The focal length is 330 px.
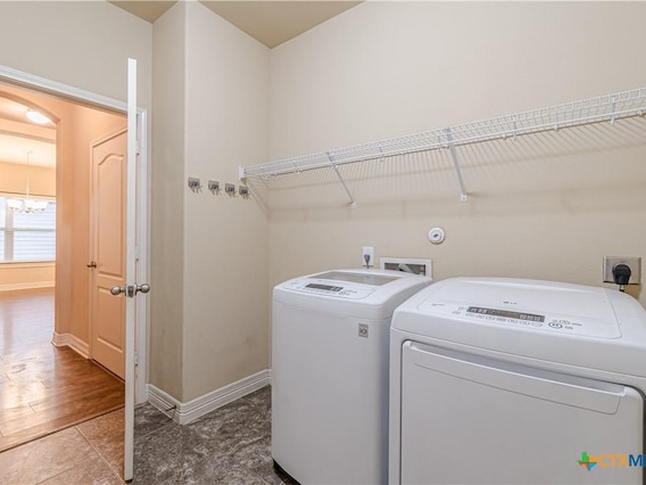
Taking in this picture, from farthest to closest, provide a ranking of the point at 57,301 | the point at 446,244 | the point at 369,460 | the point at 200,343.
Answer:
the point at 57,301, the point at 200,343, the point at 446,244, the point at 369,460

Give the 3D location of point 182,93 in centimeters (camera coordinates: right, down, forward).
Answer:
(-91, -96, 207)

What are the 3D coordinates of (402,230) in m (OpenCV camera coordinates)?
(0.47, -0.07, 1.98)

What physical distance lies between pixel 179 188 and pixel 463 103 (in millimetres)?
1756

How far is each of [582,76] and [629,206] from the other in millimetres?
596

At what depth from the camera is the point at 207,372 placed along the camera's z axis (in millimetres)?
2195

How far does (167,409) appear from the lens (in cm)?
215

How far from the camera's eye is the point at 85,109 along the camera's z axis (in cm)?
309

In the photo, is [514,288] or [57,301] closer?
[514,288]

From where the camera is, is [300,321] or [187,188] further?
[187,188]

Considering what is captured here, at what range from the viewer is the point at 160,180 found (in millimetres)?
2233

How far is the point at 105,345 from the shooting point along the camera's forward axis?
9.18 ft

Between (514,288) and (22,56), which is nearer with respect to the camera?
(514,288)

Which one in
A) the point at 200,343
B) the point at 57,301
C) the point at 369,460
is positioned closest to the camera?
the point at 369,460

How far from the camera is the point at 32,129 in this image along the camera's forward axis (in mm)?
4530

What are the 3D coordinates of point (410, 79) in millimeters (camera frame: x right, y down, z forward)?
(507, -959, 1932)

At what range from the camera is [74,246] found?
334 cm

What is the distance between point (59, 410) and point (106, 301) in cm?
90

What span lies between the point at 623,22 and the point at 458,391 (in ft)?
5.37

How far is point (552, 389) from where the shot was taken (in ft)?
2.85

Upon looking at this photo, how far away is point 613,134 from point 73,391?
365cm

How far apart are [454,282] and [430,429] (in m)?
0.60

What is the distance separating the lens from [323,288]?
1462 mm
